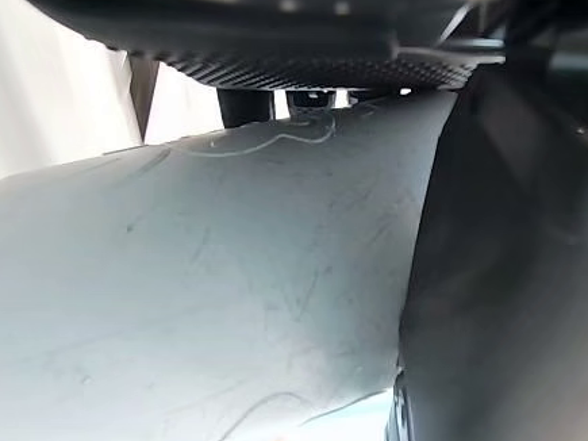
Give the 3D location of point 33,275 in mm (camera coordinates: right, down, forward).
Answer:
(-45, 9, 74)

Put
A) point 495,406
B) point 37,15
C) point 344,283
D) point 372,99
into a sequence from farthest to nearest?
point 37,15 > point 372,99 > point 344,283 > point 495,406

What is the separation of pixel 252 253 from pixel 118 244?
24 mm

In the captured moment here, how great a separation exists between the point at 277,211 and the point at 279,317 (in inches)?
0.76

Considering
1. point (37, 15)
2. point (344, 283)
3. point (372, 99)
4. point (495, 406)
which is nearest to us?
point (495, 406)

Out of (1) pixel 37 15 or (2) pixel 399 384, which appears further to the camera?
(1) pixel 37 15

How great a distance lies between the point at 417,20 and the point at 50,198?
73 millimetres

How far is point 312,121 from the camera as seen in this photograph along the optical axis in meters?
0.087

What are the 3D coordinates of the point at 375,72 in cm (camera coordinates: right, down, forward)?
(1.5, -2.8, 7.4)

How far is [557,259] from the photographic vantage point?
0.042 metres

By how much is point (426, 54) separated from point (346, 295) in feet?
0.141

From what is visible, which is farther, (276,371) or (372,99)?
(372,99)

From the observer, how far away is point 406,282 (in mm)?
75

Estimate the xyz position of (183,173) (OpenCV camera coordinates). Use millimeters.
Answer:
(-21, -9, 80)

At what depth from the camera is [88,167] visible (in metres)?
0.086

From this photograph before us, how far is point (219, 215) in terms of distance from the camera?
3.01 inches

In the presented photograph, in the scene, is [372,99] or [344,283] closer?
[344,283]

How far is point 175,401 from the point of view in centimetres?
7.2

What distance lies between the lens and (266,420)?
0.073 metres

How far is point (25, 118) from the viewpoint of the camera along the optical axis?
0.306 metres

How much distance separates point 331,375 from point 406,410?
0.052ft

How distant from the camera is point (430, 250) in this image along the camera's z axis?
6.6 cm
